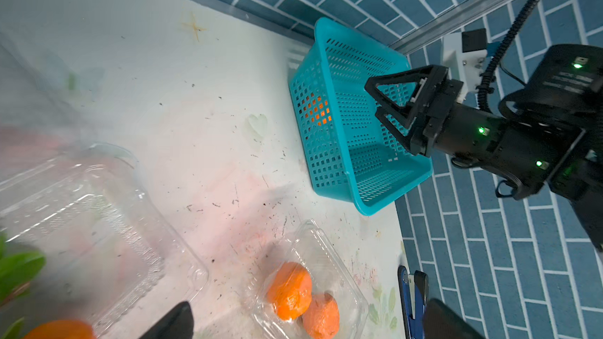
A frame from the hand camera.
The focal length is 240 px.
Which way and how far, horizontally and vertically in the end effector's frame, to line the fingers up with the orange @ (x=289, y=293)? left 2.3 centimeters; down 16.6 centimeters
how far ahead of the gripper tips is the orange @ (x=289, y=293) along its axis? 12.9 centimeters
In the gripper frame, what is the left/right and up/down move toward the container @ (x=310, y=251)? right 0.3 centimeters; down 19.4 centimeters
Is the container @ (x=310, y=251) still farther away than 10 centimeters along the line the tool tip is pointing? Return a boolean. true
